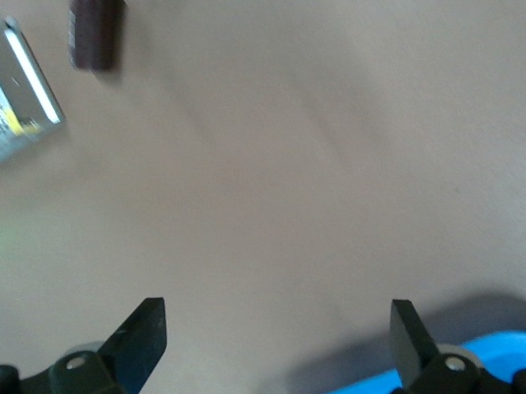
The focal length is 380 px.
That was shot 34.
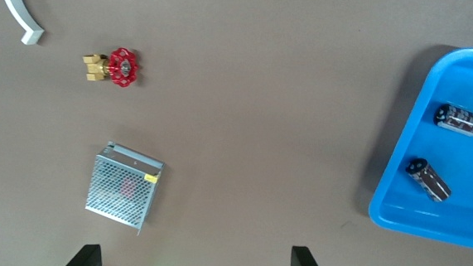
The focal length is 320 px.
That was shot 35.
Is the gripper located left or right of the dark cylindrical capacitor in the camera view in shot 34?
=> right
